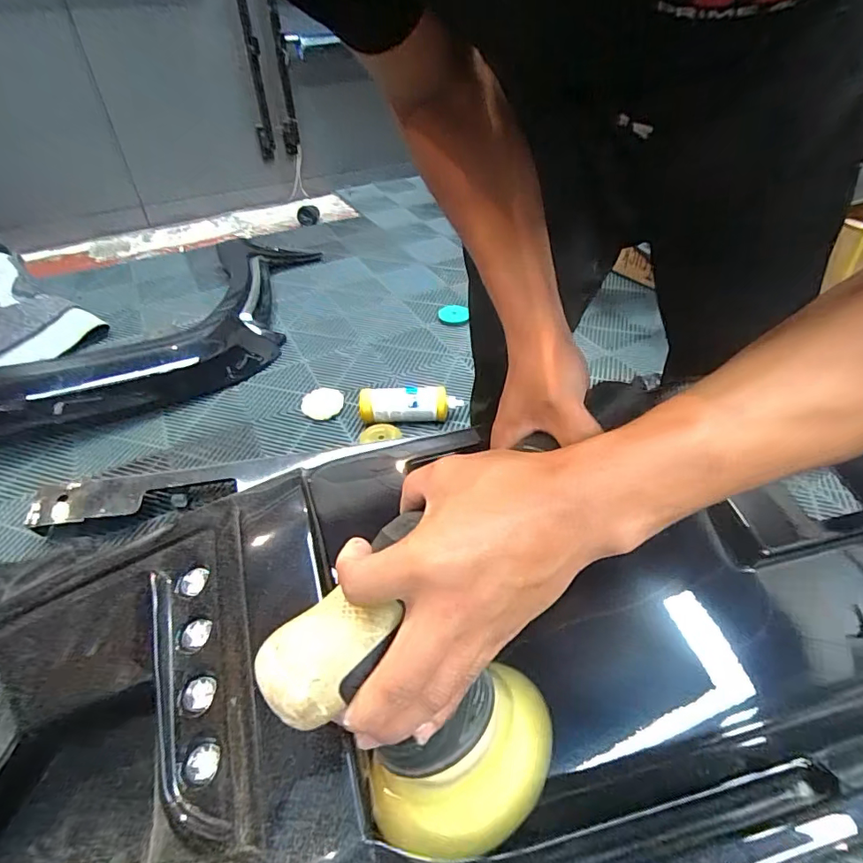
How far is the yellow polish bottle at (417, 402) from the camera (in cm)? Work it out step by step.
Edge pixels: (358, 407), (464, 403)
Actual size ≈ 26.0 cm
Size in the image = sqrt((464 - 358)^2 + (407 - 403)^2) = 106 px
Focal length ≈ 500 px
Depth = focal length * actual size / size in the image = 500 * 26.0 / 106 = 122.6 cm
